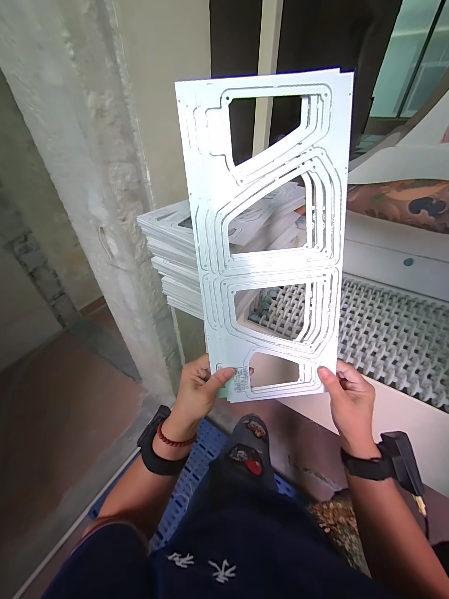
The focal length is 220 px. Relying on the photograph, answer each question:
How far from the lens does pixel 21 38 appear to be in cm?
47.6

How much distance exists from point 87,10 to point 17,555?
1.879 metres

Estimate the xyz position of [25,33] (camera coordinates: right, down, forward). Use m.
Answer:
(-0.414, -0.553, 0.465)

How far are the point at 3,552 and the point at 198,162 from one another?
1.741m

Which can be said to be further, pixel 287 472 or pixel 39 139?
pixel 287 472

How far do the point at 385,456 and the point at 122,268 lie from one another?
2.767 feet

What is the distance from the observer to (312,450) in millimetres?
1188

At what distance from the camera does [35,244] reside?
153.9 cm

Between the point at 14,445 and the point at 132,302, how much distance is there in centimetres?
115.7

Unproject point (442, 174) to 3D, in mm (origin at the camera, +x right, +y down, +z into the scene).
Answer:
(492, -282, 505)

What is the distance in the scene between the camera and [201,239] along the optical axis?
0.926 feet

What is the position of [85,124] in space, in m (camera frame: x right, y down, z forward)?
(-0.316, -0.399, 0.510)

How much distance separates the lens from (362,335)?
0.626 m

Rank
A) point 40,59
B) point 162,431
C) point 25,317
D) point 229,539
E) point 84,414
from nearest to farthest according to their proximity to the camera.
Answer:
point 229,539 < point 162,431 < point 40,59 < point 84,414 < point 25,317

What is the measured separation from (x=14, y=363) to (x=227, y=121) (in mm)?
2124

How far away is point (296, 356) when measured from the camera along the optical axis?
341 mm

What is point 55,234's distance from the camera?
5.292 feet

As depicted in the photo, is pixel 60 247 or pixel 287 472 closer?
pixel 287 472

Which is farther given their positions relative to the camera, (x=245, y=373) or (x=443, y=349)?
(x=443, y=349)

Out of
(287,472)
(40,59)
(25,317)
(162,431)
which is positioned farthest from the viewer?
(25,317)

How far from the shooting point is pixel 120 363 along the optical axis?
1.606m

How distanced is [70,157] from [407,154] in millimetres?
877

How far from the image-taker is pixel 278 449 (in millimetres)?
1227
